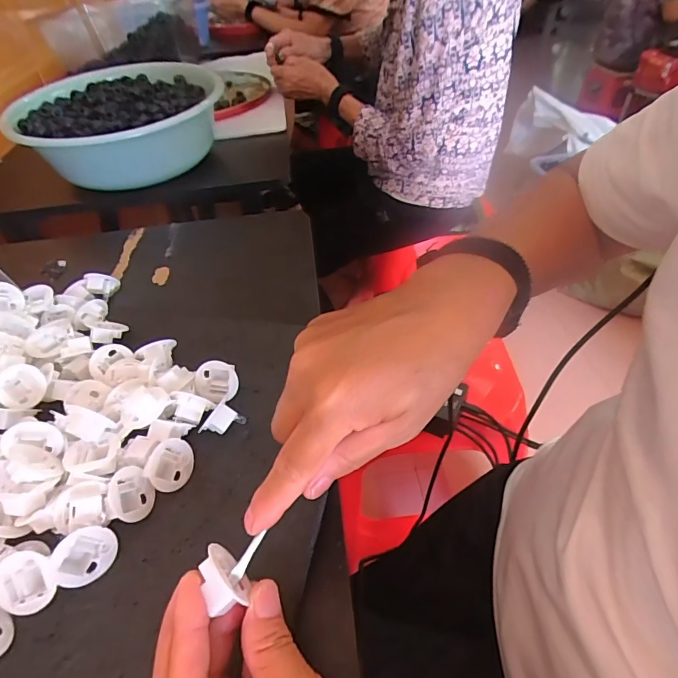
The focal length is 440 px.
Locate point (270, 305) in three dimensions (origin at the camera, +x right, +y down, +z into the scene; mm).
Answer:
(-66, -32, 423)

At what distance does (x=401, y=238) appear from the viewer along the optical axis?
95.1cm

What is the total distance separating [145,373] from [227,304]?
0.11 meters

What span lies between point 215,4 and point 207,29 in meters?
0.08

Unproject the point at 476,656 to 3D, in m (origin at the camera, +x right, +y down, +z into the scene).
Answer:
(0.111, 0.254, 0.350)

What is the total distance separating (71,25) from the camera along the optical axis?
3.454 ft

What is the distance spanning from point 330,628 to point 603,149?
34.4 centimetres

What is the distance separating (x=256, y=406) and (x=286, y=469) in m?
0.14

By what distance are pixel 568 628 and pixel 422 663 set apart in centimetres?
14.2

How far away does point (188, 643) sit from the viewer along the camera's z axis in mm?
180

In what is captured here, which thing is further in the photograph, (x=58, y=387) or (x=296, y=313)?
(x=296, y=313)

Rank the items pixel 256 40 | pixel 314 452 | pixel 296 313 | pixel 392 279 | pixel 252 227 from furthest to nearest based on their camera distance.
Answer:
pixel 256 40
pixel 392 279
pixel 252 227
pixel 296 313
pixel 314 452

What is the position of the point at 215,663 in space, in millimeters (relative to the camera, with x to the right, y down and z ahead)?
(-57, 150, 205)

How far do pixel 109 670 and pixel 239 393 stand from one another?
0.17m

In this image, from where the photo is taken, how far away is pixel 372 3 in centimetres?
135.5

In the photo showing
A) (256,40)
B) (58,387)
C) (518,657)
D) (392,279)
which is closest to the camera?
(518,657)

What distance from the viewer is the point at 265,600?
203mm

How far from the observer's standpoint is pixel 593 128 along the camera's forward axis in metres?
1.81

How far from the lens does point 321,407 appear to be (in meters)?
0.19

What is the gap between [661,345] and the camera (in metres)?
0.24

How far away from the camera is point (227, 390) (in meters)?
0.34

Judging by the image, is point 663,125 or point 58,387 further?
point 58,387

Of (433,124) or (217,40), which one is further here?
(217,40)
